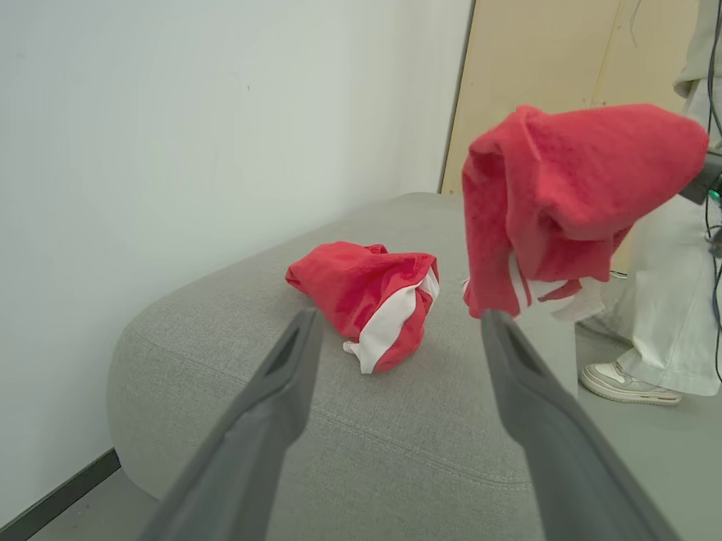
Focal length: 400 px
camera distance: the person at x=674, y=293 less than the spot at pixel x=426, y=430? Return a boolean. false
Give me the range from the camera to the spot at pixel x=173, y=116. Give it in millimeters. 579 millimeters
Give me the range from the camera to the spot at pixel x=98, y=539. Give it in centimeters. 57.6 centimeters
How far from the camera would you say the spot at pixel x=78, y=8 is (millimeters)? 432 millimeters
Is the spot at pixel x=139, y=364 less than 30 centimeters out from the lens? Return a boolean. false
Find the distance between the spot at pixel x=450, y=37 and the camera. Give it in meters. 1.426 meters
